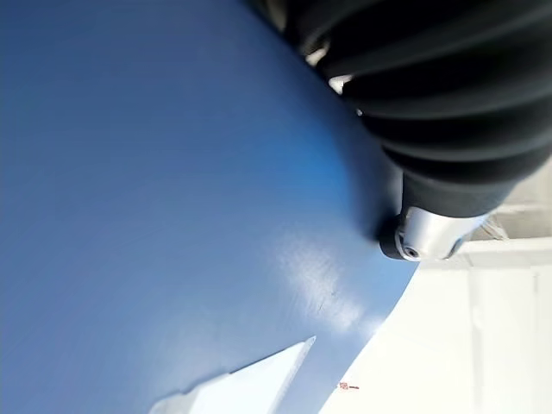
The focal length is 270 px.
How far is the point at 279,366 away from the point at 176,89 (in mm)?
105

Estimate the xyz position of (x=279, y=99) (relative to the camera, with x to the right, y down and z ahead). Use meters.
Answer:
(0.000, -0.030, 0.066)

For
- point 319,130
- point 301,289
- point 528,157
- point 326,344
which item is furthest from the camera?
point 326,344

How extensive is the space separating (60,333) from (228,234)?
0.147 ft

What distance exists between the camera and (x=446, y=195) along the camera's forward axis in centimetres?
6.7

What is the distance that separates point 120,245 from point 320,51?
2.50 inches

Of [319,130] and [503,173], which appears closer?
[503,173]

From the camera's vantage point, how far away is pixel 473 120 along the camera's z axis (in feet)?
0.166

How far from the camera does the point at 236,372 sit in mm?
97

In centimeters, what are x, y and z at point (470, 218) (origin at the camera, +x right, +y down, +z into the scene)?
(5.1, -0.1, 7.3)

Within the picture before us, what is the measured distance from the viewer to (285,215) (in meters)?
0.085

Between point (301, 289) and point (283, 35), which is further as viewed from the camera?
point (301, 289)

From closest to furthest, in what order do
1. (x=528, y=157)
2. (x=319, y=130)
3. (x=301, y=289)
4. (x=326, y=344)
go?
(x=528, y=157) < (x=319, y=130) < (x=301, y=289) < (x=326, y=344)

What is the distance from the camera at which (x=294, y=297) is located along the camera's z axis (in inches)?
4.03

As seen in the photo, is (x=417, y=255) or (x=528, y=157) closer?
(x=528, y=157)

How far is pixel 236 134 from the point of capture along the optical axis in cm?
6.5

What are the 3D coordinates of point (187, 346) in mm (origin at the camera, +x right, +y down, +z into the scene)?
(-29, 39, 85)

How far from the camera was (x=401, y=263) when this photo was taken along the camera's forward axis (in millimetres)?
137

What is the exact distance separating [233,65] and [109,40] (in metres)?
0.022

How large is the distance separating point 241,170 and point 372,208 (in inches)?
2.18

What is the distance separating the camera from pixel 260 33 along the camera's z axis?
56 millimetres

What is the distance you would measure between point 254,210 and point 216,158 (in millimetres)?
20

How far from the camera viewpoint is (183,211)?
0.217 ft
